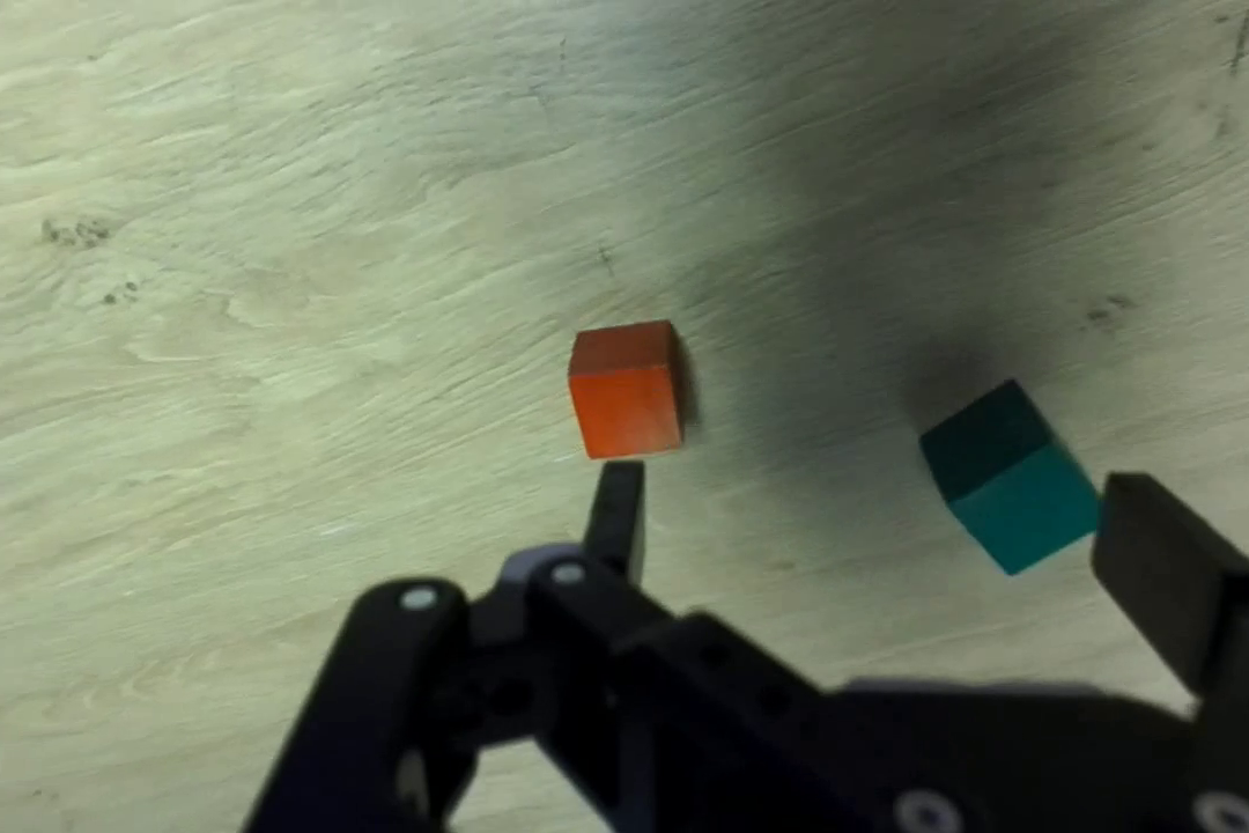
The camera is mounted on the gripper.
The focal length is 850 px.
Input: To crop the orange block at (625, 356) out of this picture while leaving the green block at (1015, 487) in, which edge, left or right, should the crop come from?
A) right
B) left
Output: B) left
Input: To bring the orange block at (625, 356) toward the green block at (1015, 487), should the gripper drag it leftward in the image?
A) yes
B) no
Output: B) no
